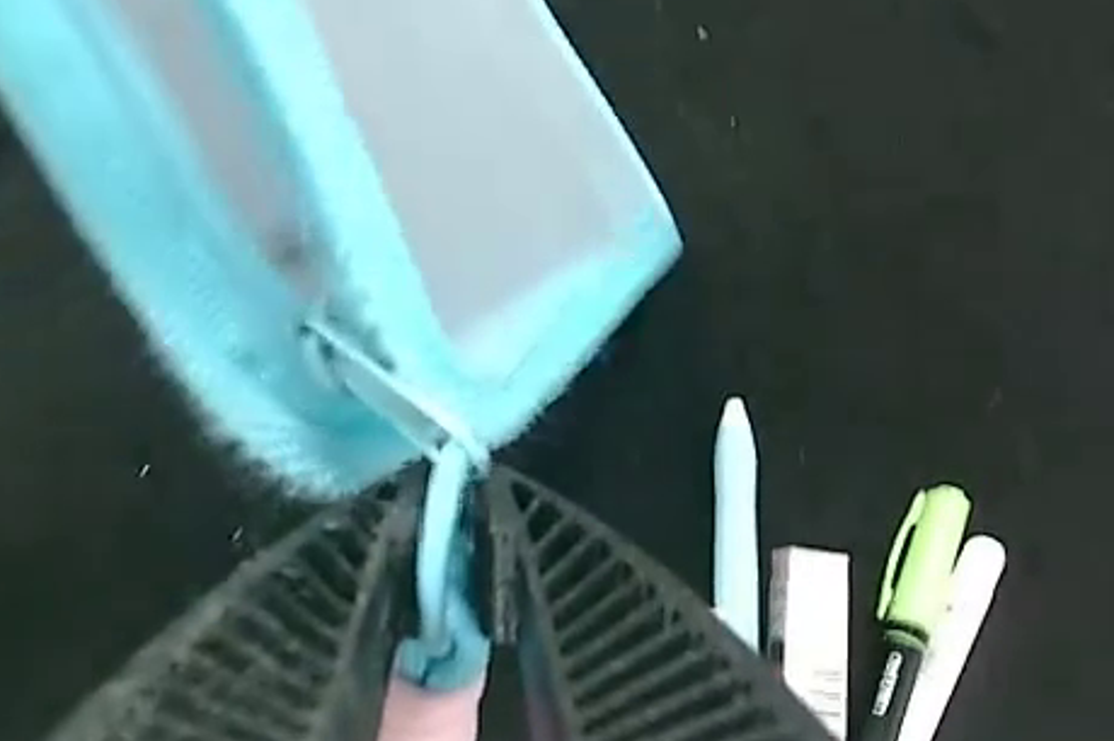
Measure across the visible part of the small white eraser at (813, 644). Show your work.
Physical size ≈ 2.1 cm
Endpoints: (768, 644), (848, 644)
Size in the image = 848 - 768 = 80 px
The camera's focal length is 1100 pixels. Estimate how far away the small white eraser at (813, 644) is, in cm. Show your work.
Distance = focal length * physical size / size in the image = 1100 * 2.1 / 80 = 28.9 cm
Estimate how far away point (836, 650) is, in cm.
29.1
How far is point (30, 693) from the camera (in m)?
0.255
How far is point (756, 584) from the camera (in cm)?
29.5
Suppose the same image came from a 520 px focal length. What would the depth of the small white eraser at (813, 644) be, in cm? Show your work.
Distance = focal length * physical size / size in the image = 520 * 2.1 / 80 = 13.7 cm
